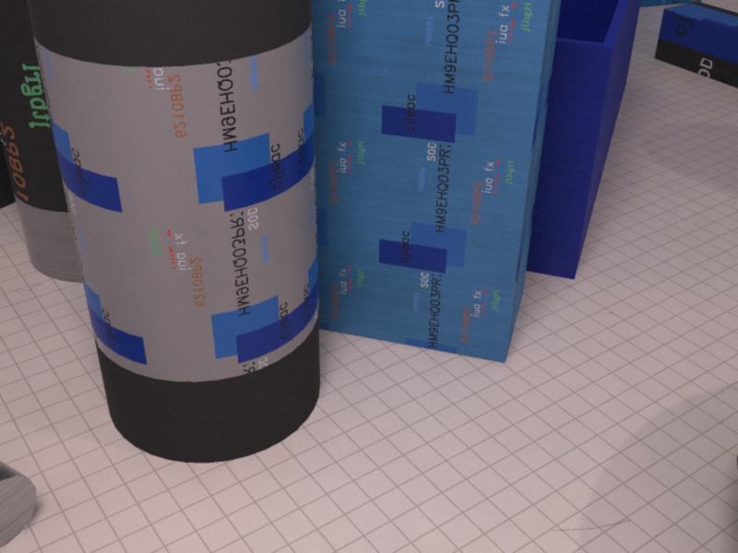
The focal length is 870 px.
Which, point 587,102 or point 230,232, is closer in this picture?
point 230,232

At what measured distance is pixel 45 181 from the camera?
0.403m

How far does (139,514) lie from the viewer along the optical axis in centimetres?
30.8

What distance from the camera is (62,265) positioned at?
42.9cm

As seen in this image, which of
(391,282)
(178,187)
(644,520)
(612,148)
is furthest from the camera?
(612,148)

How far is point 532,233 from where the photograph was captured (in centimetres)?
43.5

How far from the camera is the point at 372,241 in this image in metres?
0.368

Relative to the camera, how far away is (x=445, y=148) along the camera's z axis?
336 mm

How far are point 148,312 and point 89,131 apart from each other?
0.213ft

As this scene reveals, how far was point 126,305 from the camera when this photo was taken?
295mm

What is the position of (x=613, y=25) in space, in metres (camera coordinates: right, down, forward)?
(0.113, -0.116, 0.402)

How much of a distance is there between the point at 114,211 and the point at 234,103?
53mm

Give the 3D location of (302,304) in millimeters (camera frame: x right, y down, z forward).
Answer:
(-25, 10, 319)

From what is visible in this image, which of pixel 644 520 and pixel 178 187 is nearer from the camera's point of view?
pixel 178 187

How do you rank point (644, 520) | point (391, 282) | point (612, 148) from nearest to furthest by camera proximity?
point (644, 520) → point (391, 282) → point (612, 148)

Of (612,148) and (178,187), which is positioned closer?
(178,187)

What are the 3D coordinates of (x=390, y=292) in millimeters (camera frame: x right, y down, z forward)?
(9, 7, 379)

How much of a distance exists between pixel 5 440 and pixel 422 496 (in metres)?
0.164

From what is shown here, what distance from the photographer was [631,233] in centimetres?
48.0

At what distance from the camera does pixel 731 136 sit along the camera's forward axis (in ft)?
1.947

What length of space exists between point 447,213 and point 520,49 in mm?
73

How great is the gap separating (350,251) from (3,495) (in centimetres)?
16.5

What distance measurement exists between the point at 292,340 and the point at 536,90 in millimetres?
127
